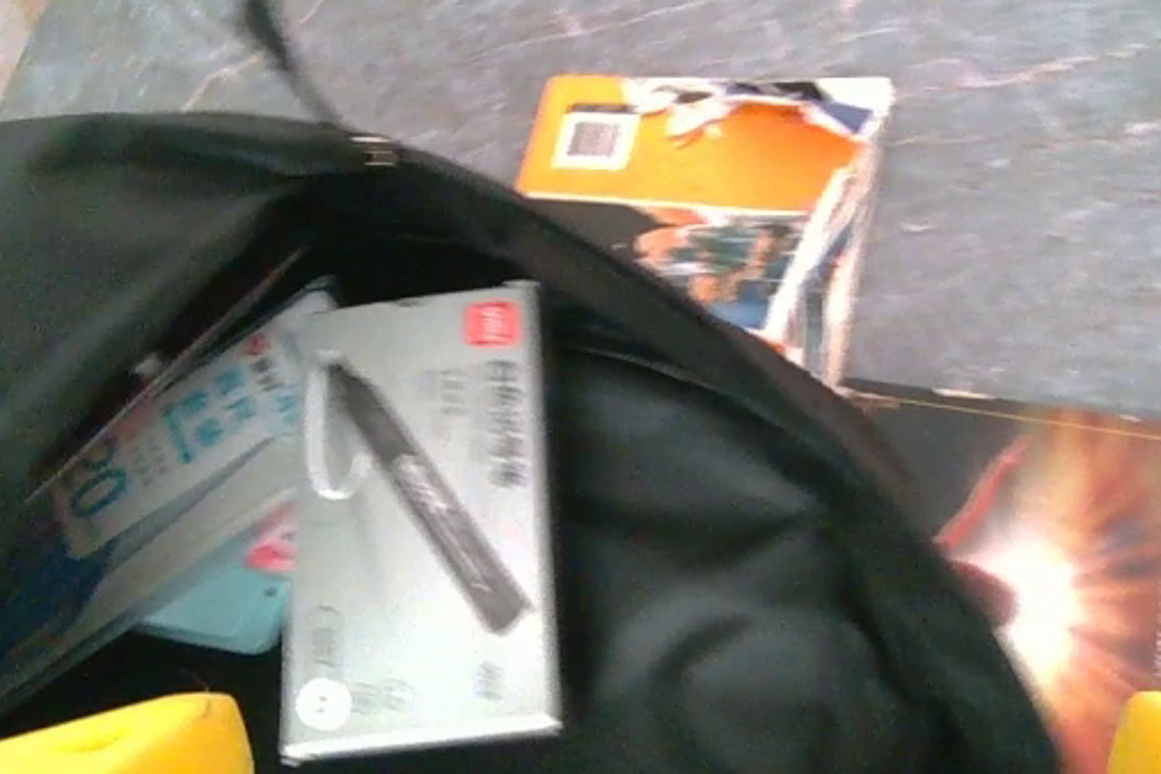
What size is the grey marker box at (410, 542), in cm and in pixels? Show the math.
Physical span: about 14.5 cm
Edge pixels: (398, 302), (422, 746)
Apparent span = sqrt((422 - 398)^2 + (746 - 302)^2) = 445 px
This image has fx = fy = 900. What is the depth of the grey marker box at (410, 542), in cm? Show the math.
Depth = focal length * physical span / apparent span = 900 * 14.5 / 445 = 29.3 cm
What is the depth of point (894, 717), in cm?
28.1
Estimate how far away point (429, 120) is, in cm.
45.0
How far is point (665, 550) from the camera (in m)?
0.311
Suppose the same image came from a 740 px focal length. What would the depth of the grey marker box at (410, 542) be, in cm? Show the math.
Depth = focal length * physical span / apparent span = 740 * 14.5 / 445 = 24.1 cm
